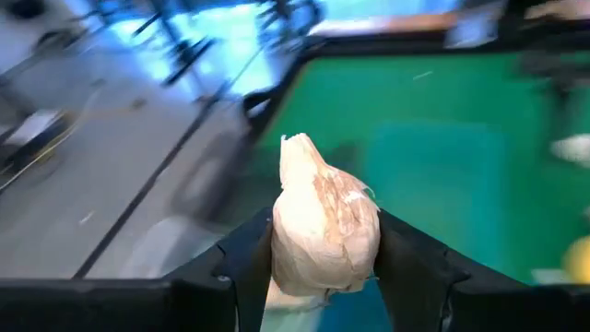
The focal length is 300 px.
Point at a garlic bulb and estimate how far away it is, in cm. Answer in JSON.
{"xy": [324, 211], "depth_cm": 9.2}
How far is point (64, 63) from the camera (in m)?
3.58
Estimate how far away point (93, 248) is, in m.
1.58
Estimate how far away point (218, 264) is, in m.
0.06
